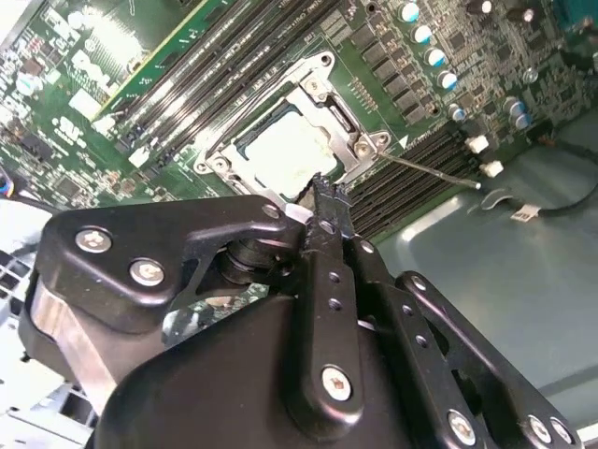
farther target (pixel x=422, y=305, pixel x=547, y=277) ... Pixel x=547, y=277.
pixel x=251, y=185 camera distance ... 8.9 inches.
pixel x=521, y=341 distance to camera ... 6.2 inches.
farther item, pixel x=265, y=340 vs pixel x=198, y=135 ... Pixel x=198, y=135.
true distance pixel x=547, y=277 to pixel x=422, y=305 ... 4.0 inches.
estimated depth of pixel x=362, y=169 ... 8.9 inches.
